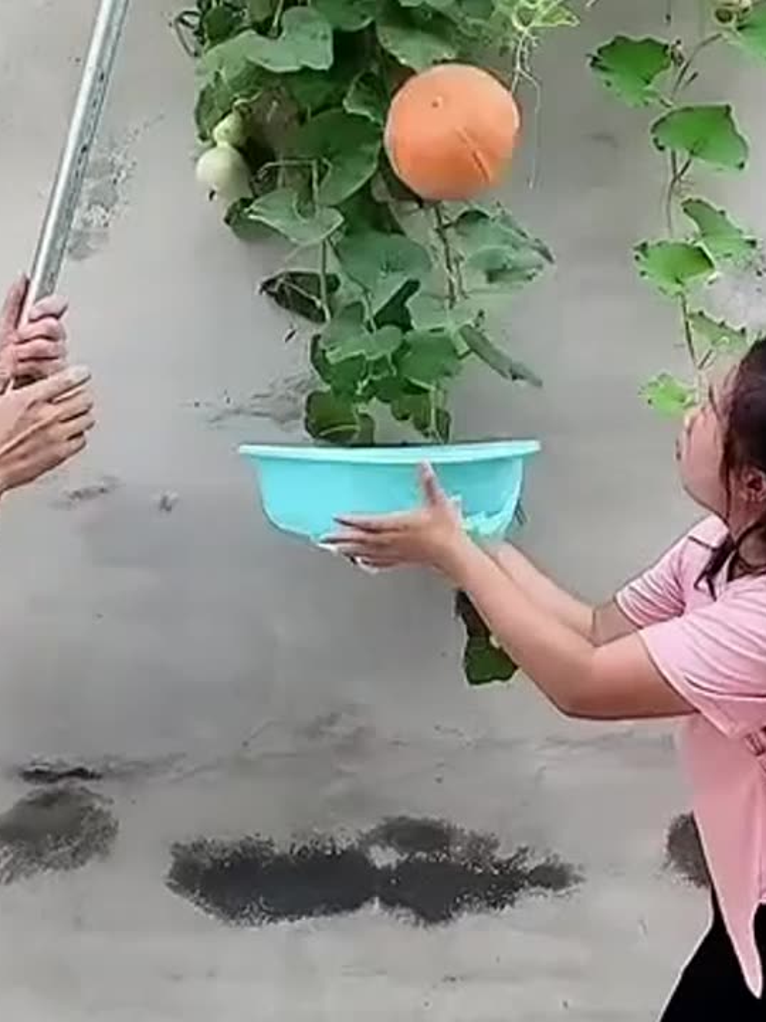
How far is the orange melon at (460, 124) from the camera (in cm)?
148.5
